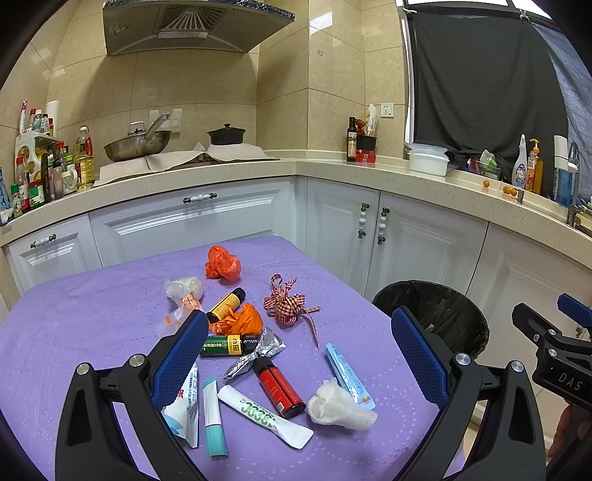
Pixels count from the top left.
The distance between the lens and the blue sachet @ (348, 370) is twenty-one centimetres.
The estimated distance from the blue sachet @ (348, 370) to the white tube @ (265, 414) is ten centimetres.
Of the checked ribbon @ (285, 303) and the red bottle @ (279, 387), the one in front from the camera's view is the red bottle.
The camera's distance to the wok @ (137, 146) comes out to sixty-three centimetres.
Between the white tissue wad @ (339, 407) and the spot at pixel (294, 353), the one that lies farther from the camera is the spot at pixel (294, 353).
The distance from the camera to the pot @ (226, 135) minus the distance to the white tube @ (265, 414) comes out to seventy-five centimetres.
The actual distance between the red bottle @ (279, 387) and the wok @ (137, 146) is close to ninety centimetres.
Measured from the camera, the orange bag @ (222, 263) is thirty-six centimetres away.
